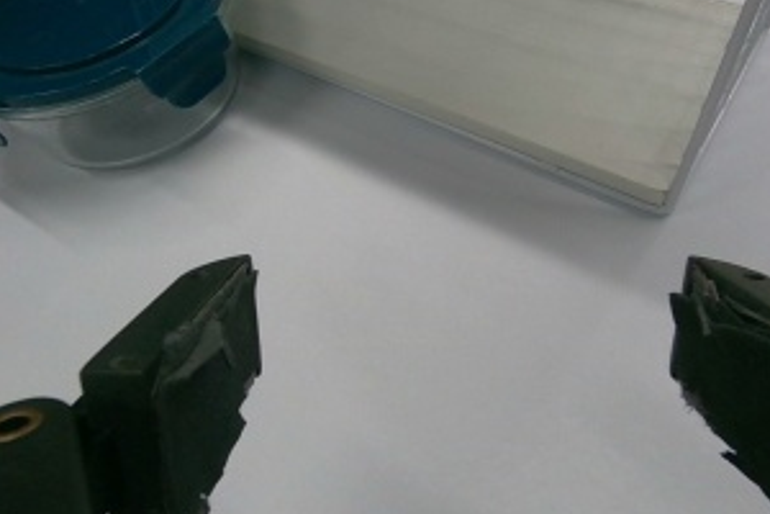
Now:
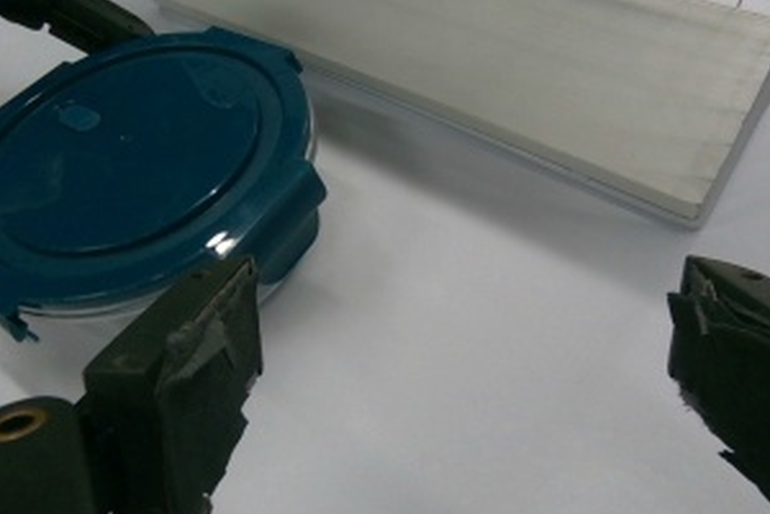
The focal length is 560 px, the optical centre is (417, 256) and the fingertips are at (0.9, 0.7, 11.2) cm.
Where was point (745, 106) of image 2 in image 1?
[707, 91]
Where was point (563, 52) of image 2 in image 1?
[533, 43]
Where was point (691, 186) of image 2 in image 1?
[658, 173]
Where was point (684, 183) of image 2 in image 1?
[650, 171]
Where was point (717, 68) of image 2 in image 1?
[685, 56]
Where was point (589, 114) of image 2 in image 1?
[557, 104]
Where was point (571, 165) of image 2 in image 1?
[538, 155]
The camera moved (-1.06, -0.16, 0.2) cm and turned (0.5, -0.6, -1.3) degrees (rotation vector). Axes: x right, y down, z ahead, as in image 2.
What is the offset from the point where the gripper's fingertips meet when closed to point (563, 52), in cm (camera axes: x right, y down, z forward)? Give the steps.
Match in image 1: (533, 43)
Lens distortion: small
Corrected for the turn = (533, 43) rotated by (-0.5, 0.6, 1.3) degrees = (543, 51)
Parallax in x = 543 - 563 = -20 px
Pixels from centre = 543 - 417 = 126 px
Depth = (focal length × move right - pixels from centre × move ahead) / parallax = (560 × (-1.06) - 126 × 0.2) / (-20) = (-593.6 - 25.2) / (-20) = -618.8 / (-20) = 30.9 cm
Right of the camera = (x - centre x) × depth / focal length = (563 - 417) × 30.9 / 560 = 8.1 cm
Down from the camera = (y - centre y) × depth / focal length = (52 - 256) × 30.9 / 560 = -11.3 cm
Offset = (right, down, depth) - fingertips = (8.1, -11.3, 30.9) - (0.9, 0.7, 11.2) = (7.2, -12.0, 19.7) cm
Between the fingers? no
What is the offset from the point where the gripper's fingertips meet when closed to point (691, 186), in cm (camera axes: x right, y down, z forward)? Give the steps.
Match in image 1: (658, 173)
Lens distortion: small
Corrected for the turn = (658, 173) rotated by (-0.5, 0.6, 1.3) degrees = (666, 183)
Parallax in x = 666 - 691 = -25 px
Pixels from centre = 666 - 417 = 249 px
Depth = (focal length × move right - pixels from centre × move ahead) / parallax = (560 × (-1.06) - 249 × 0.2) / (-25) = (-593.6 - 49.8) / (-25) = -643.4 / (-25) = 25.7 cm
Right of the camera = (x - centre x) × depth / focal length = (691 - 417) × 25.7 / 560 = 12.6 cm
Down from the camera = (y - centre y) × depth / focal length = (186 - 256) × 25.7 / 560 = -3.2 cm
Offset = (right, down, depth) - fingertips = (12.6, -3.2, 25.7) - (0.9, 0.7, 11.2) = (11.7, -3.9, 14.5) cm
Between the fingers? no
